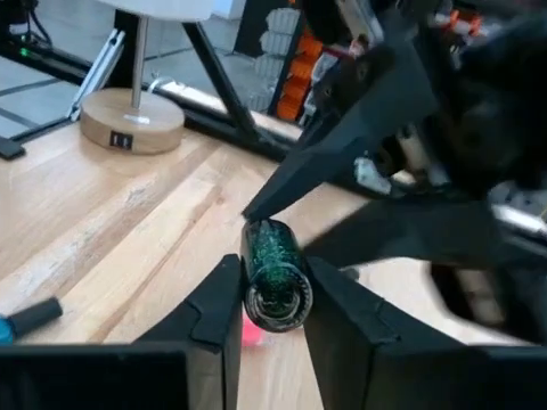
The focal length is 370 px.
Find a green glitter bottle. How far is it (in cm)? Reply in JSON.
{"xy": [278, 301], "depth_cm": 8.9}
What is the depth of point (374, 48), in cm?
13.4
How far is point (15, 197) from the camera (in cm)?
35.3
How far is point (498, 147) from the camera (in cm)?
13.5
